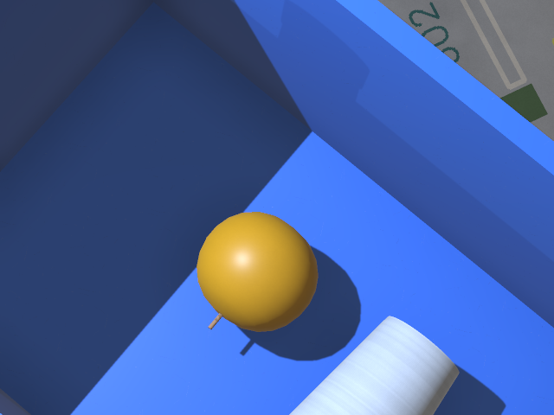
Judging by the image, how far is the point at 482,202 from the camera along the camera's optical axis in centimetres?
73.0

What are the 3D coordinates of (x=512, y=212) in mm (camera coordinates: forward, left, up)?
(709, -119, -2)

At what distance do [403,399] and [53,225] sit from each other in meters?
0.232

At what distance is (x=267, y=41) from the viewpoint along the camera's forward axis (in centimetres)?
75.9

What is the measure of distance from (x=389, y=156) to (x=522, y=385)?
16.4 centimetres

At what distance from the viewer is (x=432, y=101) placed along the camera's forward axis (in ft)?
2.154

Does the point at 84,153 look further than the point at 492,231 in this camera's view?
Yes

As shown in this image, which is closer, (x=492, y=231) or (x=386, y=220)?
(x=492, y=231)

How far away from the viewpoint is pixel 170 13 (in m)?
0.851

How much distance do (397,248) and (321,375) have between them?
8.9 cm

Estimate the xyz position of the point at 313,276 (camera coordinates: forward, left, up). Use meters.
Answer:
(0.781, -0.021, -0.038)

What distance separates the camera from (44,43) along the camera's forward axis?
730 mm

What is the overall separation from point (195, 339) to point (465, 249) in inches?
6.60

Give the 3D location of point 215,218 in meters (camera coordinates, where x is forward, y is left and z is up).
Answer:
(0.833, 0.036, -0.006)

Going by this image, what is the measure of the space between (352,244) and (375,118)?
11.8 centimetres

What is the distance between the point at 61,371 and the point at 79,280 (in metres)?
0.054

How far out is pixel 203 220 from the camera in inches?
32.77

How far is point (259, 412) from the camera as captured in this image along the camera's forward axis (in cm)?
81.3

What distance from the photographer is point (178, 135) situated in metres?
0.841

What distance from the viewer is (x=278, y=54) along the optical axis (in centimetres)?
76.6

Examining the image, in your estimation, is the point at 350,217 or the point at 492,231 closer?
the point at 492,231
